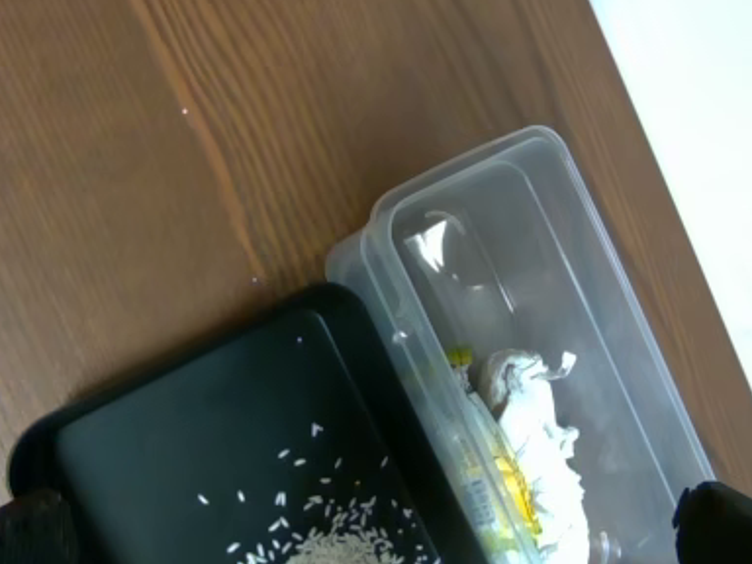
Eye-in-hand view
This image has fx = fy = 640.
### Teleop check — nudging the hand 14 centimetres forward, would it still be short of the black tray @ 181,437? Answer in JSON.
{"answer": true}

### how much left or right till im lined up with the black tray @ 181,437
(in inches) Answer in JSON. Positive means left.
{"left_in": 4.0}

